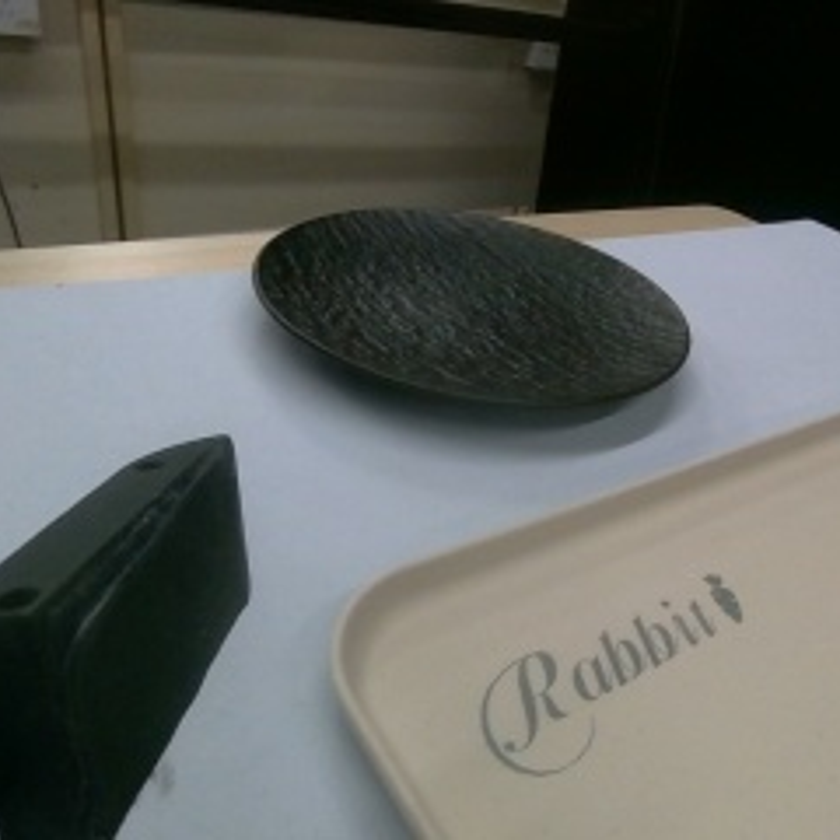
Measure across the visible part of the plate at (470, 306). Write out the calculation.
Actual span ≈ 20.2 cm
Edges: (258, 264), (687, 350)
Span in the image = √((687 − 258)² + (350 − 264)²) = 438 px
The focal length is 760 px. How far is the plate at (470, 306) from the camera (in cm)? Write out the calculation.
Distance = focal length × actual span / span in the image = 760 × 20.2 / 438 = 35.1 cm
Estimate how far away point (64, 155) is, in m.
1.303
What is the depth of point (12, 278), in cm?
39.0
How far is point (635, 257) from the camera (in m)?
0.516
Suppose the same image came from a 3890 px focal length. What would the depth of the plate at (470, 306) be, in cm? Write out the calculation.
Distance = focal length × actual span / span in the image = 3890 × 20.2 / 438 = 179.4 cm
